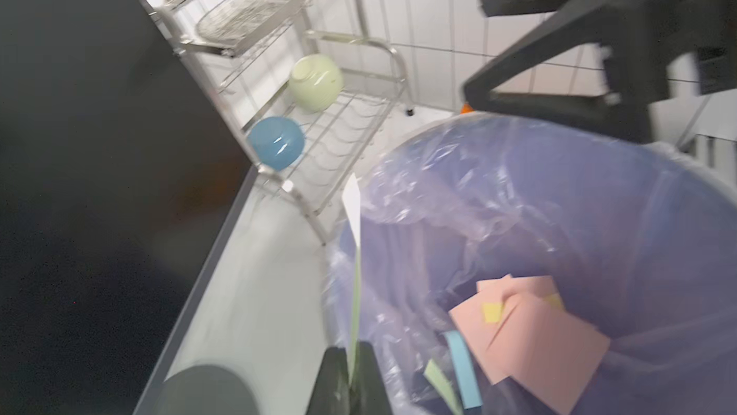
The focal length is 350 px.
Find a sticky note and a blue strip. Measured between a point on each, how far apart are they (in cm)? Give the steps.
Sticky note: pixel (545, 346), depth ≈ 30.1 cm
Blue strip: pixel (459, 351), depth ≈ 31.9 cm
Offset across the image ≈ 6.9 cm
Depth offset = 31.9 - 30.1 = 1.8 cm
Distance = √(offset across the image² + depth offset²) = √(6.9² + 1.8²) = 7.1 cm
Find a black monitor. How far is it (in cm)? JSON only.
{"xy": [35, 179], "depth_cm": 21.6}
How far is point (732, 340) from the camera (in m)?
0.194
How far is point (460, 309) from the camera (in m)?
0.338
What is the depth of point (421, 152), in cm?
26.1
